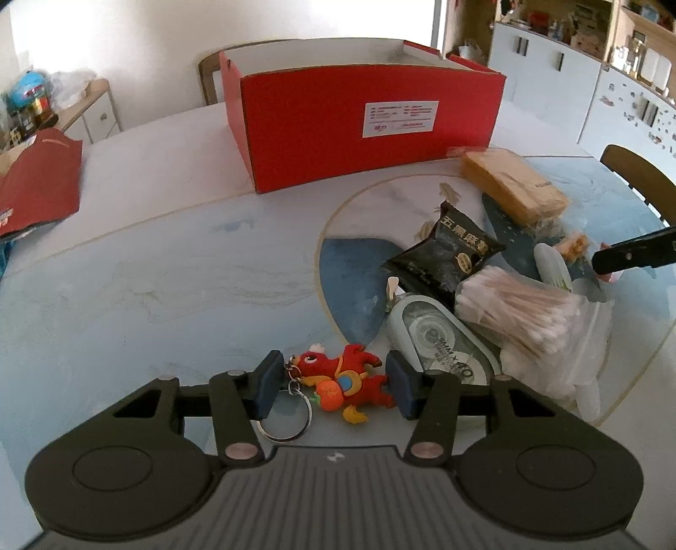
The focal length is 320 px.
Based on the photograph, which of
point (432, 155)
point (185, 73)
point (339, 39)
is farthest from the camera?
point (185, 73)

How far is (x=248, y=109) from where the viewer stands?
20.3cm

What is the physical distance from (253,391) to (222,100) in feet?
3.802

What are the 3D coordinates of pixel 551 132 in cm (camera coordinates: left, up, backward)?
(-40.6, 27.4, -43.4)

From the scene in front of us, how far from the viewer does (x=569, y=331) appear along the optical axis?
0.125 meters

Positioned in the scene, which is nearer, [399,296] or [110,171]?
[399,296]

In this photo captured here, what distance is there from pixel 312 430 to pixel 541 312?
0.130 m

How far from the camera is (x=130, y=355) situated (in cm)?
16.7

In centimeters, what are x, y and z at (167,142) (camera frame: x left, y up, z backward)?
(22.5, 18.7, -35.9)

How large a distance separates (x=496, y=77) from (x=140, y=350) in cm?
39.5

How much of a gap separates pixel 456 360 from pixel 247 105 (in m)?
0.216

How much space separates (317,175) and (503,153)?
0.674 ft

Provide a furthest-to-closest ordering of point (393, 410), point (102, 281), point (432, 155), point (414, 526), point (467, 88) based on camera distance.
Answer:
point (432, 155) > point (467, 88) > point (102, 281) > point (393, 410) > point (414, 526)

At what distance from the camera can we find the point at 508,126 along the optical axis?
417 millimetres

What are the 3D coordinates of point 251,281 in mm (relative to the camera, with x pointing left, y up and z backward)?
(54, 0, -205)

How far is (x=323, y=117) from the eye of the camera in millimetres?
231

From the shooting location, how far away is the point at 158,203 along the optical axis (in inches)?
10.49

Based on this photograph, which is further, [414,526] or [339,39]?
[339,39]

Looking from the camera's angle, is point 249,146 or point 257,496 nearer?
point 257,496

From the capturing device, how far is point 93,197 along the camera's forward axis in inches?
11.28

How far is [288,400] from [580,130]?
2.282 meters

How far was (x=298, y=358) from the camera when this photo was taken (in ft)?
0.520

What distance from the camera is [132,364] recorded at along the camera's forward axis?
0.534ft
